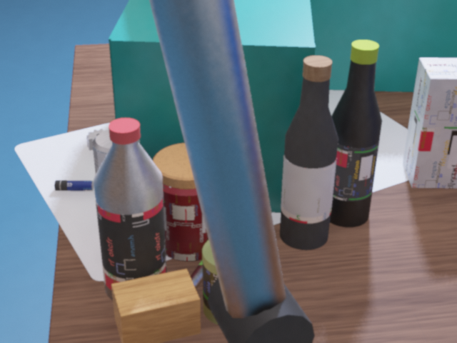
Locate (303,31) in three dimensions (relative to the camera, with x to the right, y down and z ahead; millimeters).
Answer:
(88, -164, 851)

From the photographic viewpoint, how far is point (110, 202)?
71.4cm

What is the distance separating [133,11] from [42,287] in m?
1.298

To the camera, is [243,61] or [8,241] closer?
[243,61]

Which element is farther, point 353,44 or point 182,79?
point 353,44

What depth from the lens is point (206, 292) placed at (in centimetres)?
75.2

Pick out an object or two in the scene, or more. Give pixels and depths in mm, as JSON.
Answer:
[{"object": "battery", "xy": [73, 185], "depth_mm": 962}]

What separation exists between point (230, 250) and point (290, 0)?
511 mm

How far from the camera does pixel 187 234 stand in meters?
0.819

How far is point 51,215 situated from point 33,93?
36.07 inches

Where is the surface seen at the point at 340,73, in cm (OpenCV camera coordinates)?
(18.9, -16.5, 121.9)

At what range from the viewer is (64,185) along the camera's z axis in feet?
3.156

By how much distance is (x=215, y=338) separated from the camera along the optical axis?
0.744 m

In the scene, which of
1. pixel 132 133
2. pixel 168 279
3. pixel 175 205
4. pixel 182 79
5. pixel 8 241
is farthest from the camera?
pixel 8 241

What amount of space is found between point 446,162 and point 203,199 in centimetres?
55.0

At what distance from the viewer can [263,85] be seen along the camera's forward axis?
2.752 ft

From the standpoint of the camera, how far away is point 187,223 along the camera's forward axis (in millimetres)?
811

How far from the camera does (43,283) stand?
203.6cm
